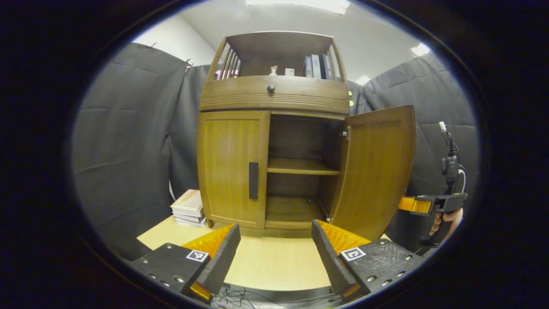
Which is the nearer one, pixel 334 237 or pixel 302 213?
pixel 334 237

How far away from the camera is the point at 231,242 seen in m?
0.109

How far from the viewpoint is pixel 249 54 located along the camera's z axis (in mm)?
663

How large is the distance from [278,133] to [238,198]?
1.561ft

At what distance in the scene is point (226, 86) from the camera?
44.7cm

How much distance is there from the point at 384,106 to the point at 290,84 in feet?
3.114

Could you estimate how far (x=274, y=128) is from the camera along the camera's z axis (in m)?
0.791

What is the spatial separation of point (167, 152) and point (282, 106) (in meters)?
1.008

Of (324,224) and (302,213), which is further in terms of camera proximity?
(302,213)

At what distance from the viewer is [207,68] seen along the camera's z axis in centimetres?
95.1

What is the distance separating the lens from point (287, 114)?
0.464 meters

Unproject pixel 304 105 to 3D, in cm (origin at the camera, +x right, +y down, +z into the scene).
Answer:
(10.4, -20.2, 43.5)

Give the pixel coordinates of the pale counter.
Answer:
[275, 261]

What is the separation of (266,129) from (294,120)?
0.378 m

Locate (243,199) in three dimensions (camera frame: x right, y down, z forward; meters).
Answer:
(-0.121, 0.193, 0.513)

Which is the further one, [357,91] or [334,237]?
[357,91]

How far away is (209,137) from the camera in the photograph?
0.476 meters

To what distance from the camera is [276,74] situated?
642 mm
